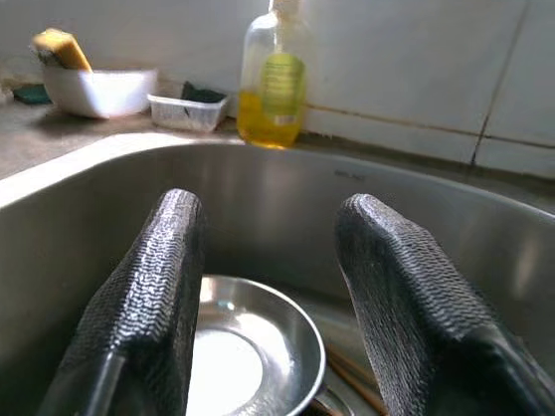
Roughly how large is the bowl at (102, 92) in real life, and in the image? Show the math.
Actual size ≈ 11.1 cm
Edges: (47, 91), (146, 94)
Apparent size = √((146 - 47)² + (94 - 91)²) = 99 px
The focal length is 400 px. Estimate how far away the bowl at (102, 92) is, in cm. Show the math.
Distance = focal length × actual size / apparent size = 400 × 11.1 / 99 = 44.8 cm
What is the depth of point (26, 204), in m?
0.272
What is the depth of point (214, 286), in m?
0.417
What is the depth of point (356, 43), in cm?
42.2
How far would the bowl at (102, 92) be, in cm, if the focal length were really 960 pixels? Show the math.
Distance = focal length × actual size / apparent size = 960 × 11.1 / 99 = 107.6 cm
